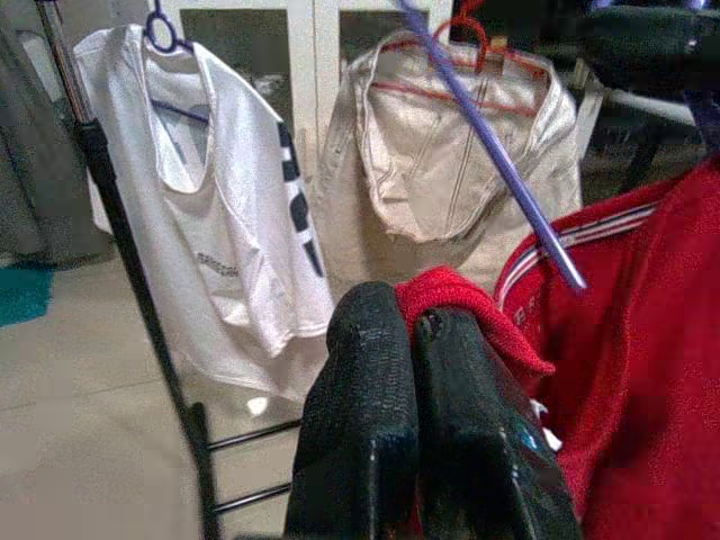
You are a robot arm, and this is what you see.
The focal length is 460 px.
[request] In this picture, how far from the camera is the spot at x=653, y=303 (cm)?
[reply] Somewhere near 18.6 centimetres.
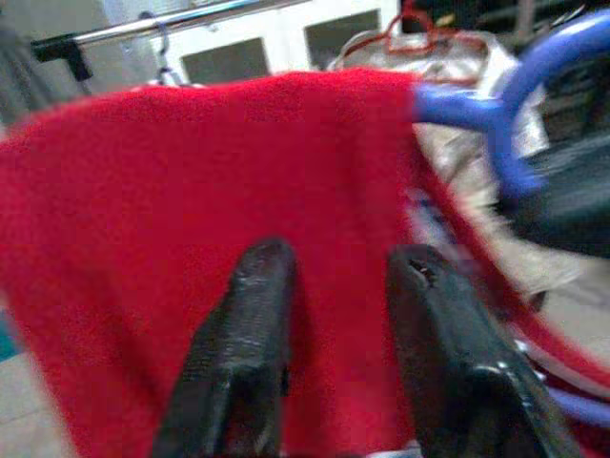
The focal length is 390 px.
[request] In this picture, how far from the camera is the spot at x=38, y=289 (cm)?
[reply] Somewhere near 10.7 centimetres.
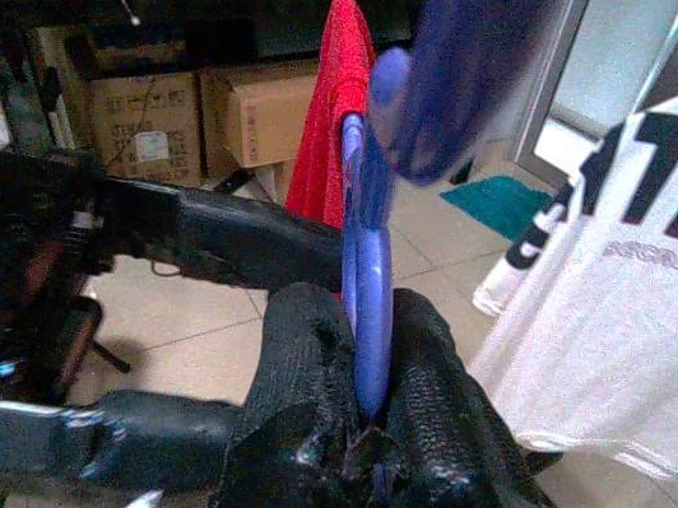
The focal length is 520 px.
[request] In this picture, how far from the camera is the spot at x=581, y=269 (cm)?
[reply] Somewhere near 60.6 centimetres.
